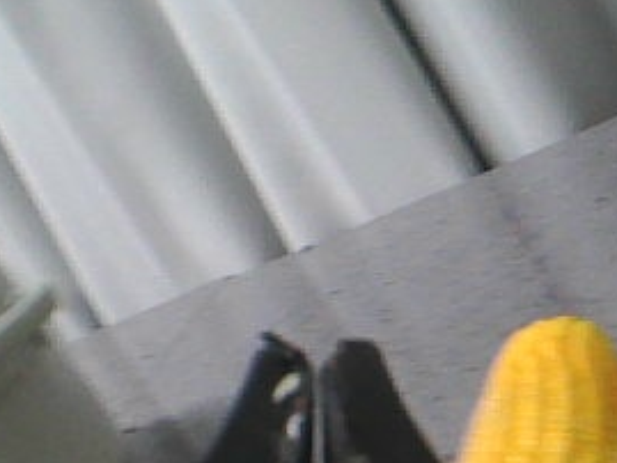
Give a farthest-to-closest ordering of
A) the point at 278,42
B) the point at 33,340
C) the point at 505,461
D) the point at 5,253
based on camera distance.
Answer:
the point at 5,253 > the point at 278,42 > the point at 33,340 > the point at 505,461

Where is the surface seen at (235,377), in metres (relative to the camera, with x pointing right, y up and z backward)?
(-0.039, -0.077, -0.608)

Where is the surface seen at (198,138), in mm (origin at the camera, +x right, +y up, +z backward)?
(-79, 67, -803)

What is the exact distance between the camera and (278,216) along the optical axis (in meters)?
0.787

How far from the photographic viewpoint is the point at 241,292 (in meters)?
0.747

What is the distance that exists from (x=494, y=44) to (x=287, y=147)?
0.162 meters

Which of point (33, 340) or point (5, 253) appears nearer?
point (33, 340)

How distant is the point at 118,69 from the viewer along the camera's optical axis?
789 millimetres

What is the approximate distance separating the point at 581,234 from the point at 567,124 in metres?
0.182

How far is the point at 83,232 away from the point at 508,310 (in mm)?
437

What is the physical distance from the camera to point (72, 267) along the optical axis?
88.2 cm

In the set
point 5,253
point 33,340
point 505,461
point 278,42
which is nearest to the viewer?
point 505,461

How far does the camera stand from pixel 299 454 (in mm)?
96

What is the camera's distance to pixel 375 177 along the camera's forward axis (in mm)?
743

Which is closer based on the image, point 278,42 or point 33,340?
point 33,340

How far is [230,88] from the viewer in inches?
29.76

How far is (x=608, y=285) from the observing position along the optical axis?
47.2 centimetres

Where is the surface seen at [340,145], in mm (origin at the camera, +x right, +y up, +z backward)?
(21, 57, -739)

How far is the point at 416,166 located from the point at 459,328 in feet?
0.790

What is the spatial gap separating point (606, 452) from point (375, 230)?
42.0cm

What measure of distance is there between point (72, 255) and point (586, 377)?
603mm

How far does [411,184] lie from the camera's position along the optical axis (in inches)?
29.15
